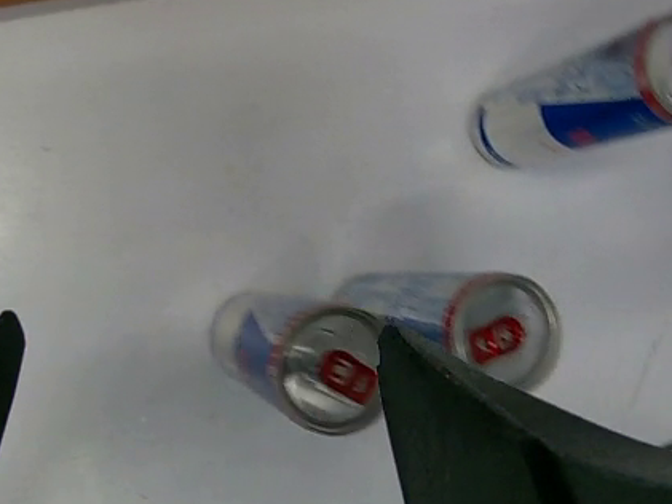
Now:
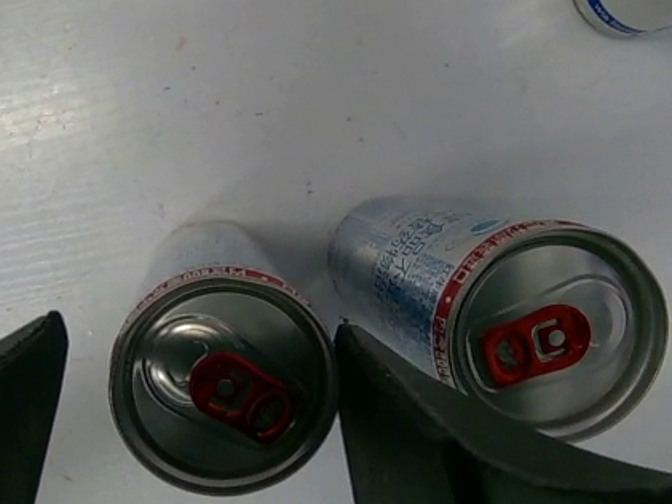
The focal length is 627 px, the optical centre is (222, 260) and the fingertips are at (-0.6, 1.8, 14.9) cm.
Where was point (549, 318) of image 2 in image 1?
[503, 324]
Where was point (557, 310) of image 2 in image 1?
[507, 320]
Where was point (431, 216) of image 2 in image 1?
[419, 276]
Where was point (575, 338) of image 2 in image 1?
[516, 335]
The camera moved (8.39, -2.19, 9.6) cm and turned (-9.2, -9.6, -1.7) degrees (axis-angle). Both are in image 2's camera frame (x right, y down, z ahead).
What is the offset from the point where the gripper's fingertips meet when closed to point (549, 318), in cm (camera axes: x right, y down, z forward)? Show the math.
In image 1: (503, 324)
Lens distortion: small
Corrected for the turn = (503, 324) rotated by (9.2, 9.6, 1.7) degrees = (638, 235)
Shift in x = 638 - 549 = 89 px
Pixels from centre = 638 - 222 = 416 px
Depth = (focal length * move right - pixels from centre * move ahead) / shift = (627 * 8.39 - 416 * 9.6) / 89 = (5260.53 - 3993.6) / 89 = 1266.93 / 89 = 14.2 cm
Right of the camera = (x - centre x) * depth / focal length = (549 - 222) * 14.2 / 627 = 7.4 cm
Down from the camera = (y - centre y) * depth / focal length = (318 - 260) * 14.2 / 627 = 1.3 cm
Offset = (right, down, depth) - fingertips = (7.4, 1.3, 14.2) - (-0.6, 1.8, 14.9) = (8.0, -0.5, -0.7) cm
Between the fingers? no
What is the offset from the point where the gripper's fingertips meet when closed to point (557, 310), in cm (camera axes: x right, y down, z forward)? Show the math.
In image 1: (507, 320)
Lens distortion: small
Corrected for the turn = (507, 320) rotated by (9.2, 9.6, 1.7) degrees = (644, 231)
Shift in x = 644 - 557 = 87 px
Pixels from centre = 644 - 222 = 422 px
Depth = (focal length * move right - pixels from centre * move ahead) / shift = (627 * 8.39 - 422 * 9.6) / 87 = (5260.53 - 4051.2) / 87 = 1209.33 / 87 = 13.9 cm
Right of the camera = (x - centre x) * depth / focal length = (557 - 222) * 13.9 / 627 = 7.4 cm
Down from the camera = (y - centre y) * depth / focal length = (310 - 260) * 13.9 / 627 = 1.1 cm
Offset = (right, down, depth) - fingertips = (7.4, 1.1, 13.9) - (-0.6, 1.8, 14.9) = (8.0, -0.7, -1.0) cm
Between the fingers? no
